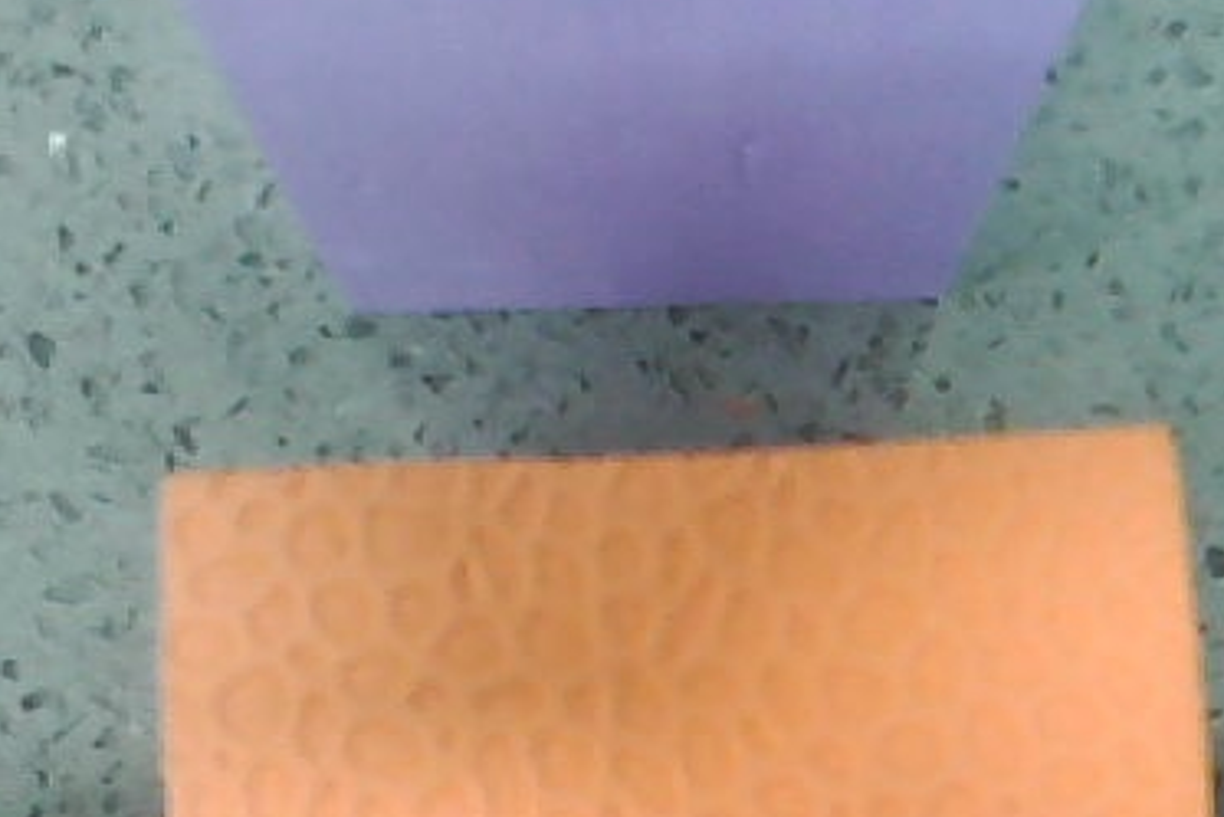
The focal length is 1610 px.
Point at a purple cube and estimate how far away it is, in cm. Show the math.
Location: (523, 100)
Opposite edges: (244, 103), (1035, 103)
Apparent span = 1035 − 244 = 791 px
Actual span ≈ 5.8 cm
Depth = focal length × actual span / apparent span = 1610 × 5.8 / 791 = 11.8 cm
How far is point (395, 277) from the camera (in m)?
0.149
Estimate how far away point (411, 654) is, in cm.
9.1
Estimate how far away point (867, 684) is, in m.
0.091
